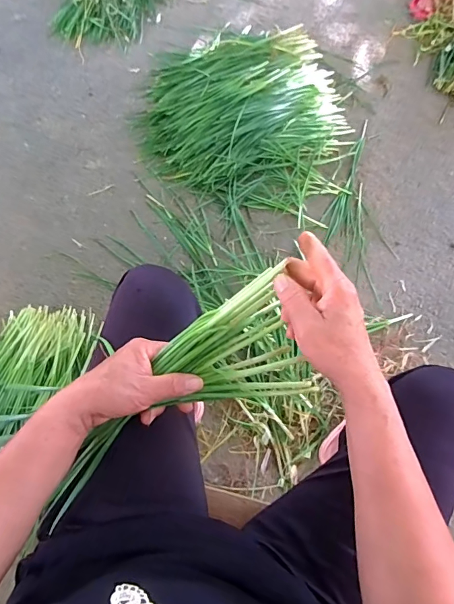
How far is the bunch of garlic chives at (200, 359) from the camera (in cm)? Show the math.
Edge pixels: (37, 536), (313, 383)
Actual size: about 30.5 cm
Apparent size = sqrt((313 - 37)^2 + (536 - 383)^2) = 316 px
Focal length: about 400 px
Distance = focal length * actual size / apparent size = 400 * 30.5 / 316 = 38.6 cm
